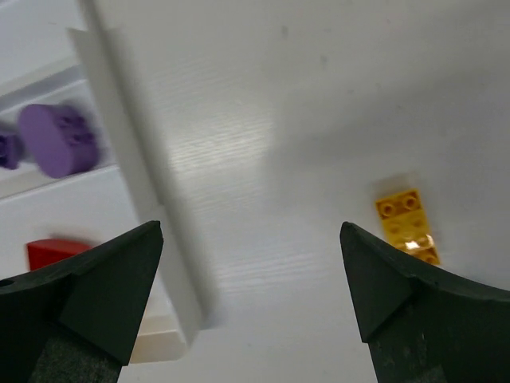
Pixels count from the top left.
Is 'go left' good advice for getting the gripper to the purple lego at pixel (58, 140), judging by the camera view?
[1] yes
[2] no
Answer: 1
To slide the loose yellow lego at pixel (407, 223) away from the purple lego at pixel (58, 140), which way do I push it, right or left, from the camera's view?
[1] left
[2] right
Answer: 2
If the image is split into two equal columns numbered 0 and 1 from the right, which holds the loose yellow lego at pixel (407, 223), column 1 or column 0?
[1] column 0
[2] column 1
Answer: 1
